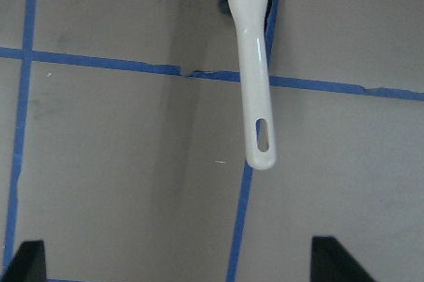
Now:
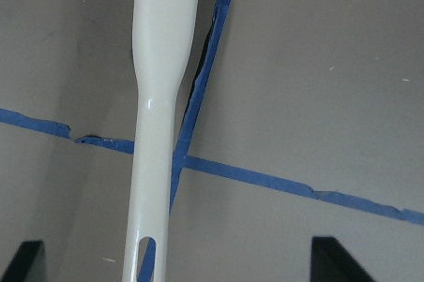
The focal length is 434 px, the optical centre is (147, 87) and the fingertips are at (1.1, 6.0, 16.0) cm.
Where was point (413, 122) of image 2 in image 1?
out of view
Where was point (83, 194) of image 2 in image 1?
[196, 114]
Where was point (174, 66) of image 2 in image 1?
[259, 3]
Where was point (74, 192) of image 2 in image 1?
[189, 114]
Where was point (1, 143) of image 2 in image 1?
[133, 86]
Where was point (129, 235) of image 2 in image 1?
[247, 120]
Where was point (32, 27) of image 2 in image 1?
out of view
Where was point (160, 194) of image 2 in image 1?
[263, 90]
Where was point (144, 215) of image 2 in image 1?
[255, 105]
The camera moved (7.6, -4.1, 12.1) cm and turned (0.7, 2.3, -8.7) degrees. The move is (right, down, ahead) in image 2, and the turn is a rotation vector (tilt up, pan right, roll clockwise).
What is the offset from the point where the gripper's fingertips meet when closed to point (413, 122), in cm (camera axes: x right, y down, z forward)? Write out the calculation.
In image 1: out of view, so can't triangulate
Depth by eye ≈ 33.7 cm
Right of the camera = (x - centre x) · depth / focal length = (413 - 147) · 33.7 / 434 = 20.7 cm
Down from the camera = (y - centre y) · depth / focal length = (122 - 87) · 33.7 / 434 = 2.7 cm
From the fingertips = (right, down, depth) - fingertips = (20.7, 2.7, 33.7) - (1.1, 6.0, 16.0) = (19.6, -3.3, 17.7) cm
Is that point where the fingertips would close? no
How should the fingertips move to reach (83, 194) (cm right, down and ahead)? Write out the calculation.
In image 1: (196, 114)
Lens distortion: small
With the camera's turn undone = (196, 114) rotated by (-0.7, -2.3, 8.7) degrees = (174, 125)
Disparity in x = 174 - 83 = 91 px
Pixels from centre = 174 - 147 = 27 px
Depth = (focal length · move right - pixels from centre · move ahead) / disparity = (434 · 7.6 - 27 · 12.1) / 91 = (3298.4 - 326.7) / 91 = 2971.7 / 91 = 32.7 cm
Right of the camera = (x - centre x) · depth / focal length = (83 - 147) · 32.7 / 434 = -4.8 cm
Down from the camera = (y - centre y) · depth / focal length = (194 - 87) · 32.7 / 434 = 8.1 cm
From the fingertips = (right, down, depth) - fingertips = (-4.8, 8.1, 32.7) - (1.1, 6.0, 16.0) = (-5.9, 2.1, 16.7) cm
Is that point where the fingertips would close? no
